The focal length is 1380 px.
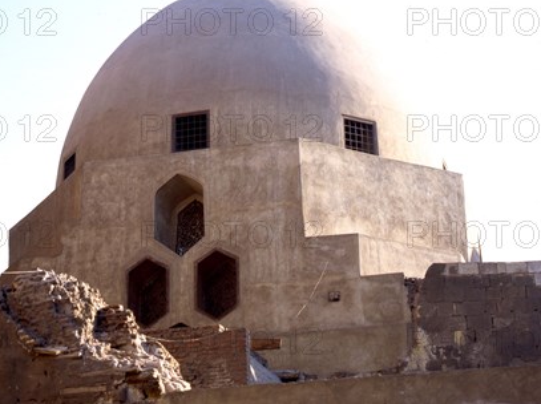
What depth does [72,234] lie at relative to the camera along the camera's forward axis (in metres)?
20.4

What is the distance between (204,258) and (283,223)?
4.14 feet

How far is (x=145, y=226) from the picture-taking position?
20.2 meters

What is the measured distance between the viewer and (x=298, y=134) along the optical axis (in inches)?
806

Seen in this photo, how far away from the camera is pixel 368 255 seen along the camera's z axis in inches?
761

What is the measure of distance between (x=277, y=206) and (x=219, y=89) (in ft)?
7.22

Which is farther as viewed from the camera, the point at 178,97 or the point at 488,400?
the point at 178,97

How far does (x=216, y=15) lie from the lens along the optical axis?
22098 mm

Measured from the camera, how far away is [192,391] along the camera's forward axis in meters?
12.2

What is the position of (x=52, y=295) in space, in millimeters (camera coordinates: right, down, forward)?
(-2096, 901, 13286)

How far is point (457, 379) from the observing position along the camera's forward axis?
38.9 feet

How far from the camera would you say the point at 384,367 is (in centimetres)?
1818

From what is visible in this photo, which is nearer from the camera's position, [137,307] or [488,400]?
[488,400]

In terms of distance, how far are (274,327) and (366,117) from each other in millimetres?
3918

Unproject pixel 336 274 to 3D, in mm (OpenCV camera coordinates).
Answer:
(920, 1003, 19129)

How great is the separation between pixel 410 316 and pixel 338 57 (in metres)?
4.87

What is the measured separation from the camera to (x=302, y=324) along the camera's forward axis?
61.7 feet

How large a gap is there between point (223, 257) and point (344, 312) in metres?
2.10

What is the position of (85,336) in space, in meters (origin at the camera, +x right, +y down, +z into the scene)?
(-1.75, 1.28, 13.06)

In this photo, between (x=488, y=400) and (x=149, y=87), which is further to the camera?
(x=149, y=87)

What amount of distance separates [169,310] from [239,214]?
170cm
